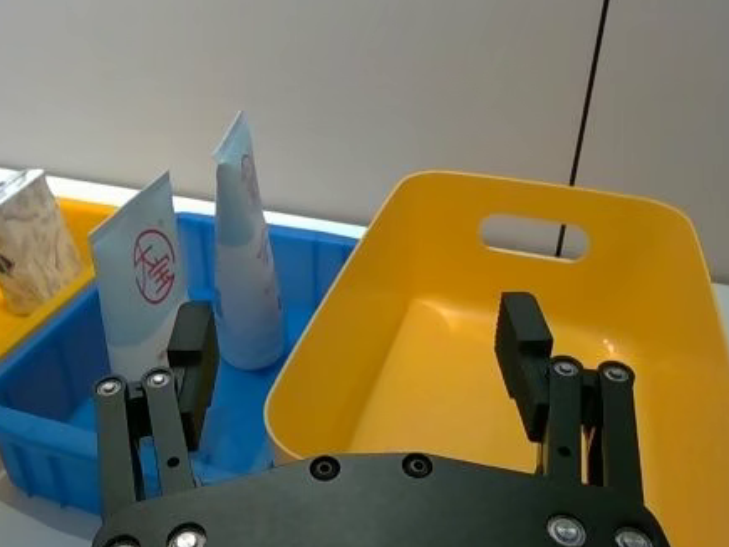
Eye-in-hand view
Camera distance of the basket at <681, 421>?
It's 345 mm away.
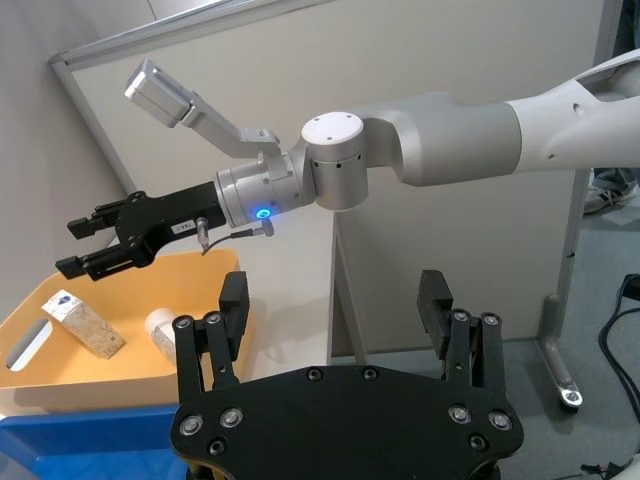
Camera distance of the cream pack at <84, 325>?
It's 530 mm away.
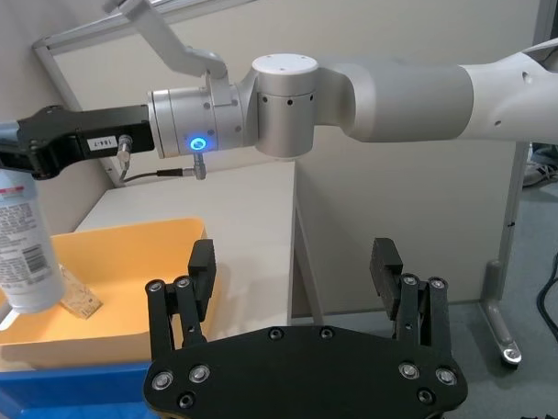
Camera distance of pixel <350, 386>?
It's 102 mm away.
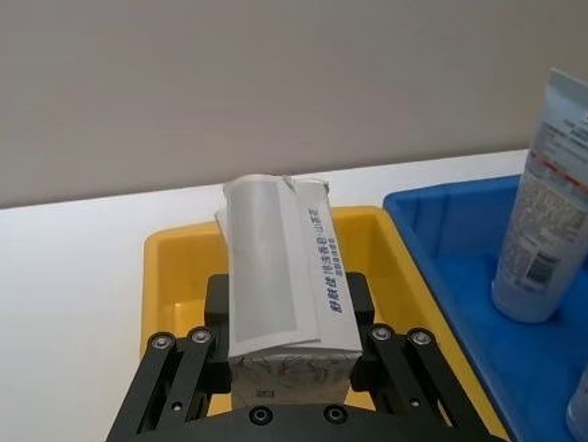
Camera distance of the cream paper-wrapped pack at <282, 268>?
It's 144 mm away.
